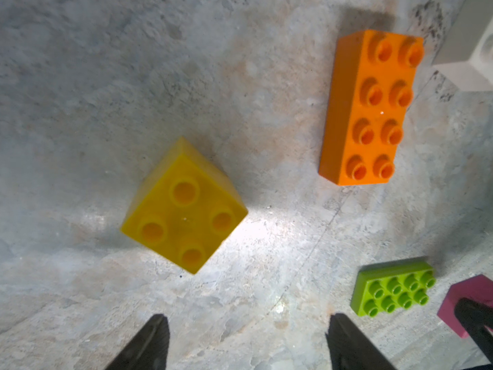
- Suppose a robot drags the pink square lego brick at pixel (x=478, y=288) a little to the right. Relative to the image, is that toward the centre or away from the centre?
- away from the centre
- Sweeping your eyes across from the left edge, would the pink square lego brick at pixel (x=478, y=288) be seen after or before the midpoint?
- after
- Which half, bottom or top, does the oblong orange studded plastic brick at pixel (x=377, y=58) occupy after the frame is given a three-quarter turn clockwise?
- top
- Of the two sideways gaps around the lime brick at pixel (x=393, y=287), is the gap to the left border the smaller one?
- no
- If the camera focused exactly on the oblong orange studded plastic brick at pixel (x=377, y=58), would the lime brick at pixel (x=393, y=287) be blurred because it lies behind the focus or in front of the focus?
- behind the focus
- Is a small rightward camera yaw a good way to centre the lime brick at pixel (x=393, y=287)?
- yes
